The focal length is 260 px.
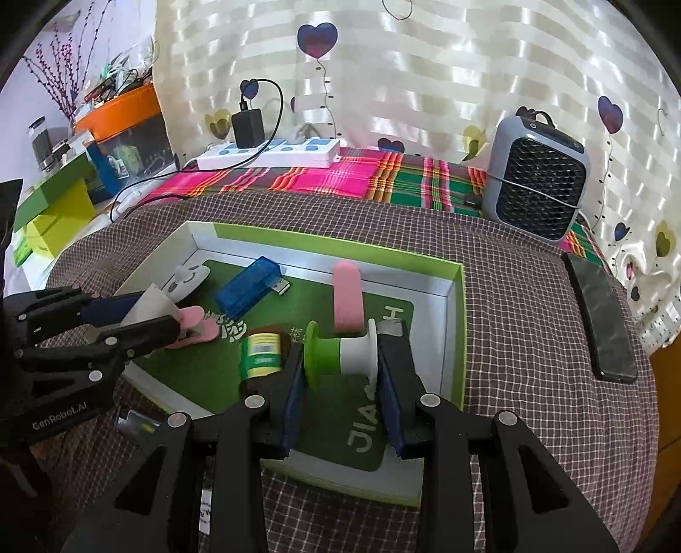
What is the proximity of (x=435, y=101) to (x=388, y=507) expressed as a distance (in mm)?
462

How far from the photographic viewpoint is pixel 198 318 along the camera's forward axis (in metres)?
0.148

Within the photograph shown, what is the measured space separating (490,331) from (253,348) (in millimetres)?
159

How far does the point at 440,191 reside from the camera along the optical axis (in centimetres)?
30.8

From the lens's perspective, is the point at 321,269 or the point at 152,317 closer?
the point at 152,317

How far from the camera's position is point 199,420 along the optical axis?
6.9cm

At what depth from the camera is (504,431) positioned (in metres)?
0.058

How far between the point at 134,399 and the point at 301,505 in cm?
13.3

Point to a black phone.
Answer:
[601, 315]

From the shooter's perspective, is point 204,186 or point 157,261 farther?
point 204,186

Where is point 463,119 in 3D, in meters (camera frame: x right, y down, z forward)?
(0.193, -0.258, 0.314)

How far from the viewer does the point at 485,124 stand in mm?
299

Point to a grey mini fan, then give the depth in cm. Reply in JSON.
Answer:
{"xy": [537, 179], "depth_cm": 18.7}

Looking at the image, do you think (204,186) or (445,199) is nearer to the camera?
(445,199)

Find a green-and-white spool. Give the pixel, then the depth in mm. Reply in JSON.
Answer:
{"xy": [340, 352], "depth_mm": 105}

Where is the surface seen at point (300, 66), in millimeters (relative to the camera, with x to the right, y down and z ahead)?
(-62, -354, 309)

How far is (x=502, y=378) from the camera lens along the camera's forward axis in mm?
141

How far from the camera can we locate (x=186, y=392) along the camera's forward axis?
13.6 centimetres

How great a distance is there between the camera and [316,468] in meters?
0.111

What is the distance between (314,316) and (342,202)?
15.0 centimetres
